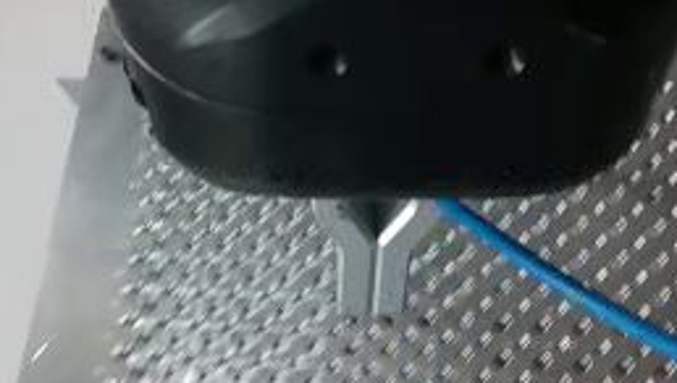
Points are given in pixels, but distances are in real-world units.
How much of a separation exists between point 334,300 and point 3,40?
33.0 centimetres

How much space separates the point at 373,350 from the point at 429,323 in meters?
0.03

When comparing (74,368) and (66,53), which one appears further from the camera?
(66,53)

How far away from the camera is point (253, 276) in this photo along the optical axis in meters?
0.46

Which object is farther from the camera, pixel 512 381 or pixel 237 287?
pixel 237 287

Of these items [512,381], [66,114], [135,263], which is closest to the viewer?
[512,381]

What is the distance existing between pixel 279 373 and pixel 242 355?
0.079 ft

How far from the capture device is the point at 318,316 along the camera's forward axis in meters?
0.45

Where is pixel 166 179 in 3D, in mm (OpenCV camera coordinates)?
(-107, -7, 496)

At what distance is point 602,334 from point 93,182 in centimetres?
31.5

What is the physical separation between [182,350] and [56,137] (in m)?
0.19

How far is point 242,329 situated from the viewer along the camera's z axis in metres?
0.45

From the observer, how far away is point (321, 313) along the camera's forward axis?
44.6 cm

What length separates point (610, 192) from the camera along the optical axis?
454 mm

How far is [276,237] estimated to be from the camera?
0.47m

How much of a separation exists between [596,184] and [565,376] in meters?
0.11

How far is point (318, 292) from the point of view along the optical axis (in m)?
0.45

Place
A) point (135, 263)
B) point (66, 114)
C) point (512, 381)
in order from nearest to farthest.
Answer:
point (512, 381), point (135, 263), point (66, 114)

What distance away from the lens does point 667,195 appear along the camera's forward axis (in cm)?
44.9

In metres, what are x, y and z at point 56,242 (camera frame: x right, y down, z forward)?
(-0.174, 0.032, 0.487)

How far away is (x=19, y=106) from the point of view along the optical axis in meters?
0.56

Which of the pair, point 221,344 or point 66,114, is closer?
point 221,344

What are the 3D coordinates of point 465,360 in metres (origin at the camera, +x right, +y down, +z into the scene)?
(0.068, 0.090, 0.423)
